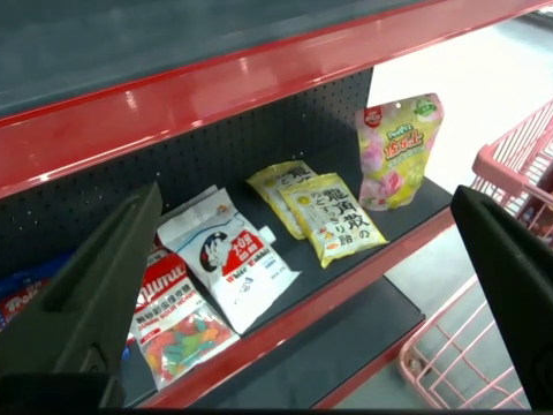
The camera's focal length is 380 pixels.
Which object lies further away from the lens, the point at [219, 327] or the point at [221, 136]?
point at [221, 136]

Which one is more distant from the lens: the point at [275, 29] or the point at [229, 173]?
point at [229, 173]

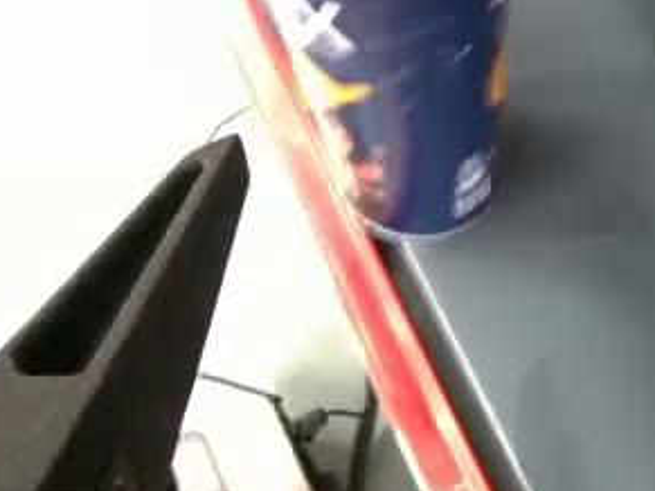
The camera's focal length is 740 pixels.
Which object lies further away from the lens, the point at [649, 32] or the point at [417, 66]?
point at [649, 32]

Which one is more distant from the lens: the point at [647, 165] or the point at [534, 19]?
point at [534, 19]

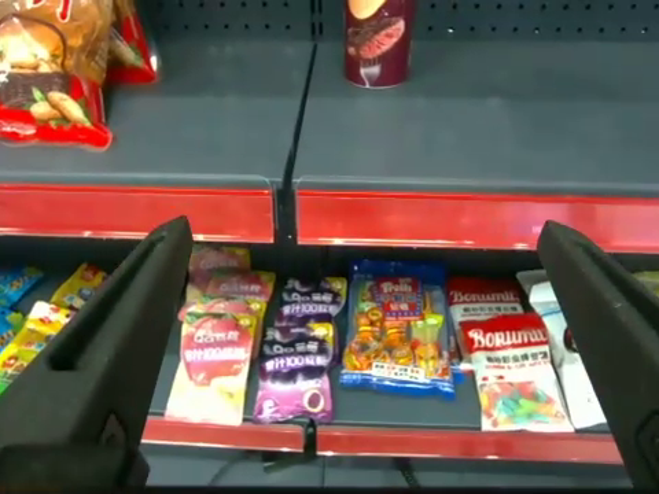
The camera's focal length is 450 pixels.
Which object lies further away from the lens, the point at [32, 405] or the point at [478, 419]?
point at [478, 419]

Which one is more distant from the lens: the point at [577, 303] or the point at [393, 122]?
point at [393, 122]

